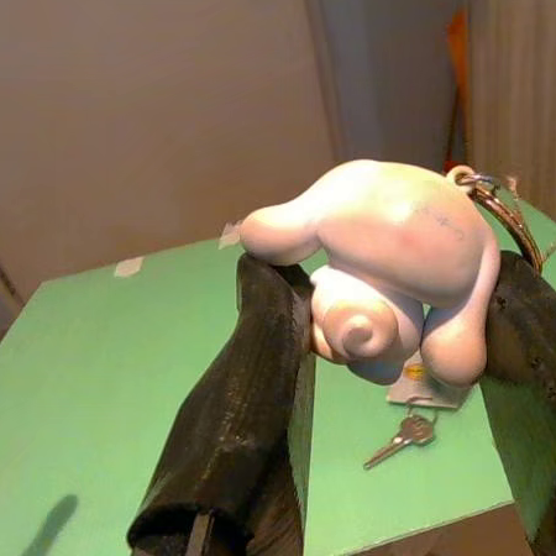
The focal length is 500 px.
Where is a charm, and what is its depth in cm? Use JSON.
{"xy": [407, 241], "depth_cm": 7.7}
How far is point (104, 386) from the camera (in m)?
0.42
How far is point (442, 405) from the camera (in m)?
0.33
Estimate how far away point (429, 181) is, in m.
0.08
